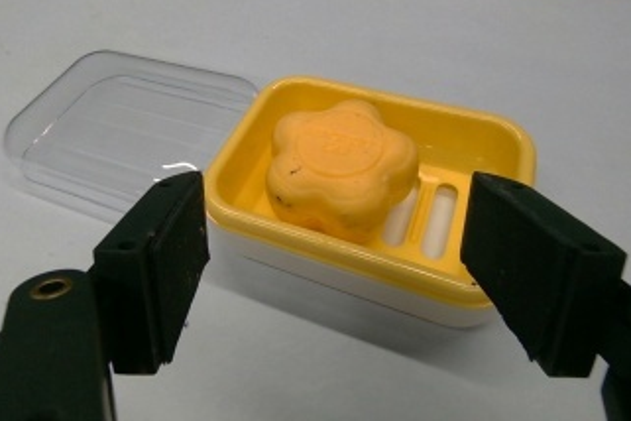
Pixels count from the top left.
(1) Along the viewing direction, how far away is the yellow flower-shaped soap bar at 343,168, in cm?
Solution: 16.6 cm
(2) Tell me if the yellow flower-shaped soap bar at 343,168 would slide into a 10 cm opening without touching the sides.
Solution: yes
